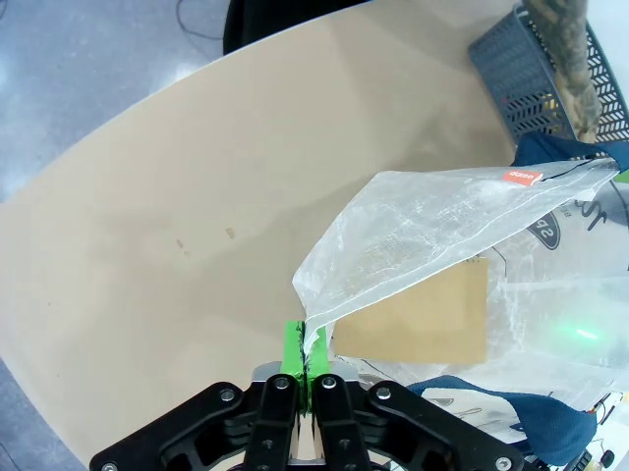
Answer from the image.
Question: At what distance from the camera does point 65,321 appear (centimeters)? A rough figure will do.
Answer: 35 cm

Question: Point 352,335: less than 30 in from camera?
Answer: yes

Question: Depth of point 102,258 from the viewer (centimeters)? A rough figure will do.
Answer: 36 cm

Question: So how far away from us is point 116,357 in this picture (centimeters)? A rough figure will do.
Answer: 36 cm

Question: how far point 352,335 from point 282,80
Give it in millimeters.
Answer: 300 mm

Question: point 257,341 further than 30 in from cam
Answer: no

